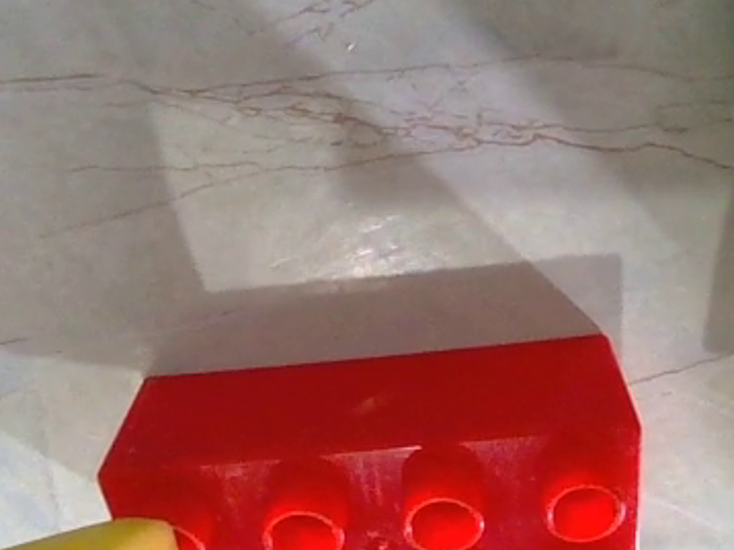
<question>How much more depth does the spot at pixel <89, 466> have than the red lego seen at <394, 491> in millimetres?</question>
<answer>26 mm.</answer>
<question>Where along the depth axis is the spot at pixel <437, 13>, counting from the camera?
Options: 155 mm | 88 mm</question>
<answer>88 mm</answer>
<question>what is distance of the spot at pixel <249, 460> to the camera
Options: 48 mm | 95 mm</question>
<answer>95 mm</answer>
